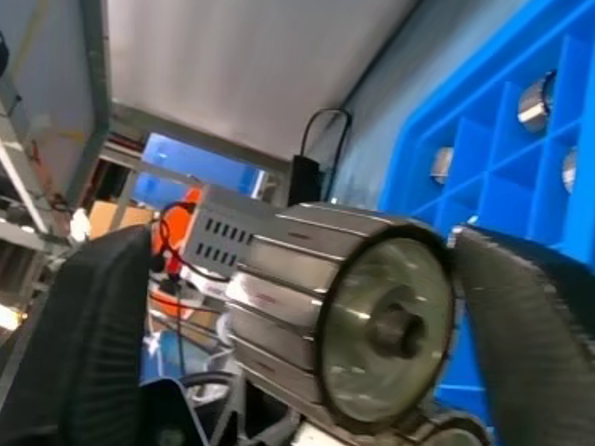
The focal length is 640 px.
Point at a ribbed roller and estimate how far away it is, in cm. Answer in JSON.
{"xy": [347, 312], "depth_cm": 9.8}
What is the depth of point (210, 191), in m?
0.726
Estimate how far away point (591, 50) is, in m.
0.282
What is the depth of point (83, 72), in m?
1.005
